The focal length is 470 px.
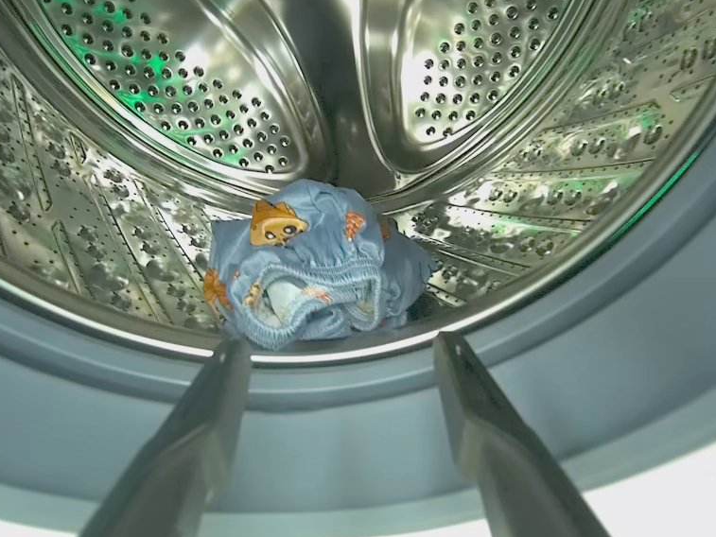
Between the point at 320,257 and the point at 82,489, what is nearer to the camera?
the point at 82,489

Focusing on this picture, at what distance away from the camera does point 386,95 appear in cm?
43.2

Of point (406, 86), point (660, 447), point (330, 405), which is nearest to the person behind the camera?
point (660, 447)

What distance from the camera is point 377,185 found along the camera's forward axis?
0.479 meters

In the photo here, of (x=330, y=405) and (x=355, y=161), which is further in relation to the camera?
(x=355, y=161)

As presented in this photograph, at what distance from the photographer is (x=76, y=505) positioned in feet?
0.499

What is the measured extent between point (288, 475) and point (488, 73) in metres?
0.376

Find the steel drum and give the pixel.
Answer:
(176, 77)

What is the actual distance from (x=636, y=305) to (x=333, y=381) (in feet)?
0.411

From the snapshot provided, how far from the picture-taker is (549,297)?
19.2 centimetres

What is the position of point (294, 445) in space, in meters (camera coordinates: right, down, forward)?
(-0.026, 0.072, 0.189)

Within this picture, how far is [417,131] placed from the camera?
453 millimetres

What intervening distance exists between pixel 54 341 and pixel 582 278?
217 mm

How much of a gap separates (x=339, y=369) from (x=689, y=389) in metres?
0.136

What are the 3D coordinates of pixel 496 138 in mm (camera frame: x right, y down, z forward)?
(125, -118, 423)

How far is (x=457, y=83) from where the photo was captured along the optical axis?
0.427 metres

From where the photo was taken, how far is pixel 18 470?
15.1 cm

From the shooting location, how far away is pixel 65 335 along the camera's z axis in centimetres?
19.8
